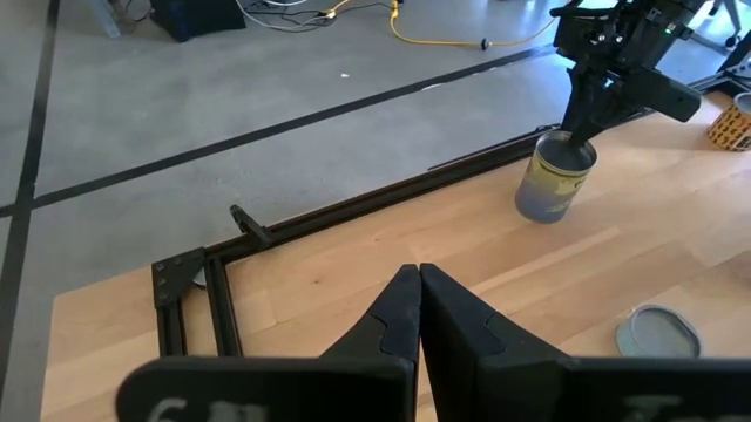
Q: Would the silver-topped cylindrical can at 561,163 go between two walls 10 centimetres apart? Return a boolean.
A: true
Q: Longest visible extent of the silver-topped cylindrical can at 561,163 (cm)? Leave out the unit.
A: 10.3
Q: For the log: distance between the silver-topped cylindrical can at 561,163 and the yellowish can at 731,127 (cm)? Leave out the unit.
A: 34.3
